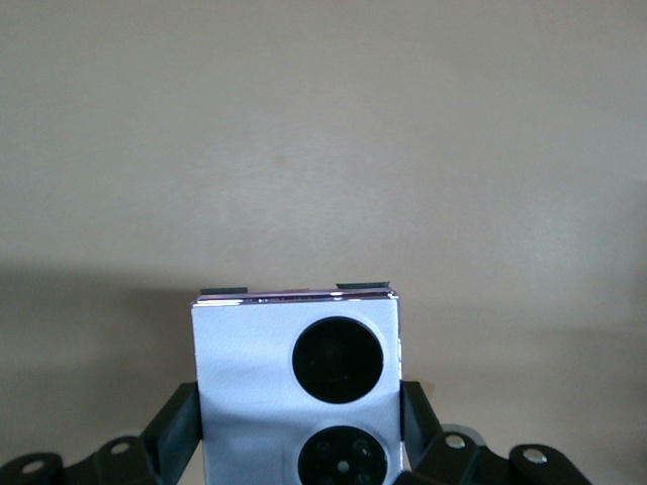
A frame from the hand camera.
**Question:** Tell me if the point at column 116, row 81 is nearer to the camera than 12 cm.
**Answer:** no

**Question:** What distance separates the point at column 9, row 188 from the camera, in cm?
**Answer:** 21.4 cm

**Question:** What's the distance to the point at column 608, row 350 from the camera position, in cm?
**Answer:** 36.3 cm

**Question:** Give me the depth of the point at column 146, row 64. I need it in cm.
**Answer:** 23.4 cm

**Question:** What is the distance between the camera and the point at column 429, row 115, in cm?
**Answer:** 29.7 cm

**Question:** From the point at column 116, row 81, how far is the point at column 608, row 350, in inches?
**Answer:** 17.8 in

